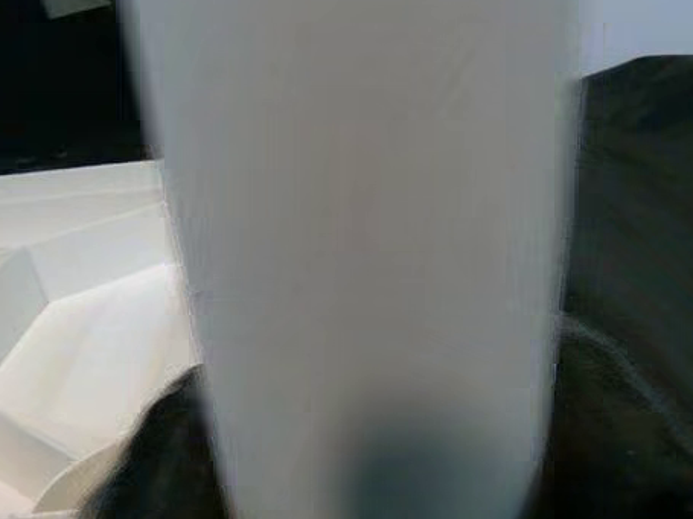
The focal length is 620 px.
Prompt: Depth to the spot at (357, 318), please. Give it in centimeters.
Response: Around 5 cm.

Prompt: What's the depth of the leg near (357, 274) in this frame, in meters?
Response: The depth is 0.05 m.

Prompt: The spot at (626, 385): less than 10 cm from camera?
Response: Yes.

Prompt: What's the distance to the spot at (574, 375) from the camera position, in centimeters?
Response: Roughly 7 cm.

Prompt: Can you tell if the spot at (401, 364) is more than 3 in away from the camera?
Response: No.

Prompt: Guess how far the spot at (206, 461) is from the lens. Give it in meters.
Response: Estimated at 0.06 m.

